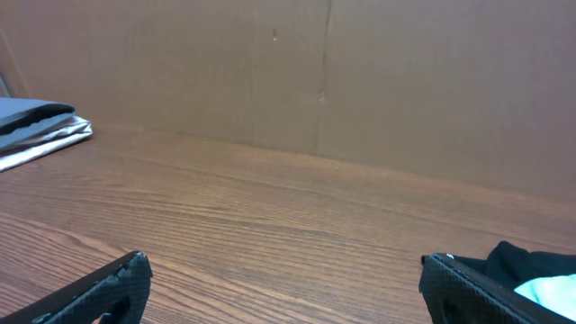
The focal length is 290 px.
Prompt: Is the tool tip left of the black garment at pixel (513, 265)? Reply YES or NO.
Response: YES

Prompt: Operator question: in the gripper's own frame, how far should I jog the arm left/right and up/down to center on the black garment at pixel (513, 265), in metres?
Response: 0.264 to the right, then 0.180 down

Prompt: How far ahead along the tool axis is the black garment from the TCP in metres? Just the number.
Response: 0.186

